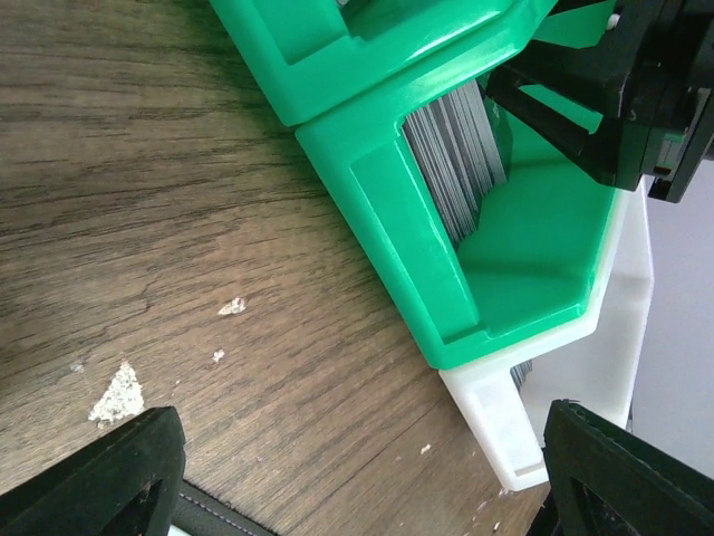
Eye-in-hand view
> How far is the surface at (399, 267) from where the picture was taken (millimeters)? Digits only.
159
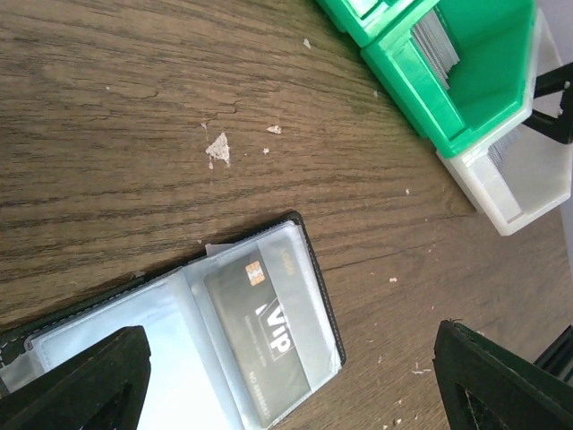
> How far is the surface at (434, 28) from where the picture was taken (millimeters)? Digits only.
336
